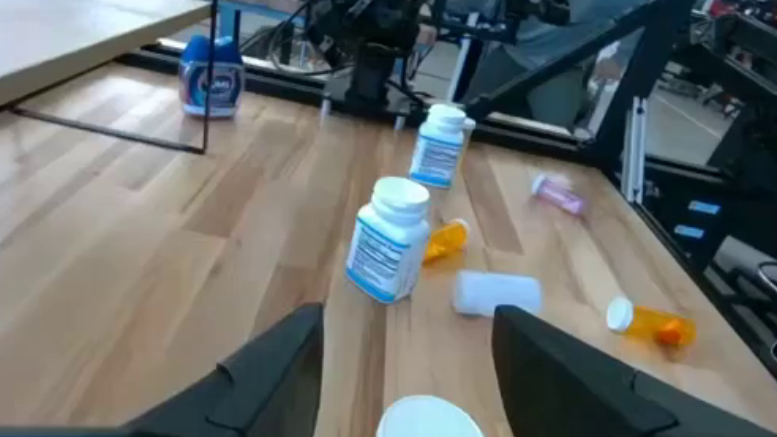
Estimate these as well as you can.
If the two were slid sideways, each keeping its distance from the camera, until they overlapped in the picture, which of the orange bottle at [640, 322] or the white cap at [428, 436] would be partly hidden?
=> the orange bottle
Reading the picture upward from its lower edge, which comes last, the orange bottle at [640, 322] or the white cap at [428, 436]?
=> the orange bottle
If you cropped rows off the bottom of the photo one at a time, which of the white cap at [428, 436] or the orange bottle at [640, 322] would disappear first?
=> the white cap
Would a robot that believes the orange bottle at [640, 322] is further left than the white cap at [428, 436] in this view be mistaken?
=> yes
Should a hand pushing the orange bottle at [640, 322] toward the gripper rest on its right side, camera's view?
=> yes
